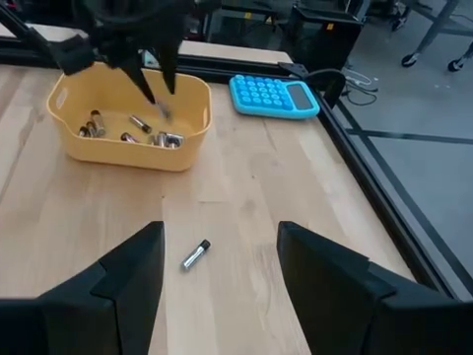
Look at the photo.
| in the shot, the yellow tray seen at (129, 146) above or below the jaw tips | Above. |
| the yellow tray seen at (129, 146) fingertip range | 316 millimeters. |
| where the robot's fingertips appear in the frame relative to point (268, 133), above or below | Below. |
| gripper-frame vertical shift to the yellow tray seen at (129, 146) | Down by 48 millimeters. |
